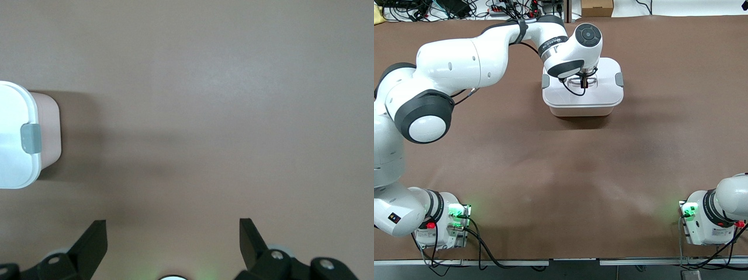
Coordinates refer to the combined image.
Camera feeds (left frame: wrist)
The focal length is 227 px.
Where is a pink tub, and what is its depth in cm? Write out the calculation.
Location: (49, 134)
Opposite edges: (30, 93), (30, 184)
Apparent size = 184 − 93 = 91 px
Real size ≈ 20.3 cm
Distance = focal length × real size ÷ apparent size = 227 × 20.3 ÷ 91 = 50.6 cm
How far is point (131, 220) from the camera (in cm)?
67.8
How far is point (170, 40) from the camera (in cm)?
58.9
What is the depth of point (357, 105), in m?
0.603
